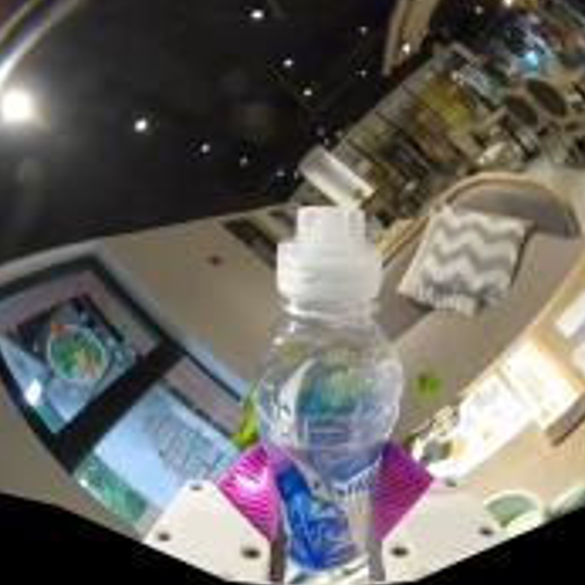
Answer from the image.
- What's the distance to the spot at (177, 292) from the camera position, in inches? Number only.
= 84.3
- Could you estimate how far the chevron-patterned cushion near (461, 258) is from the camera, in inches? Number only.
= 39.9
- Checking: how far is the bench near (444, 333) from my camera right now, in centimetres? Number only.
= 105.7
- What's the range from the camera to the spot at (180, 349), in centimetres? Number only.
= 185.6
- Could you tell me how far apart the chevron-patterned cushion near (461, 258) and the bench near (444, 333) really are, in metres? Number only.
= 0.306
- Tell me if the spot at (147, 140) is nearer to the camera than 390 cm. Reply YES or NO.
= YES
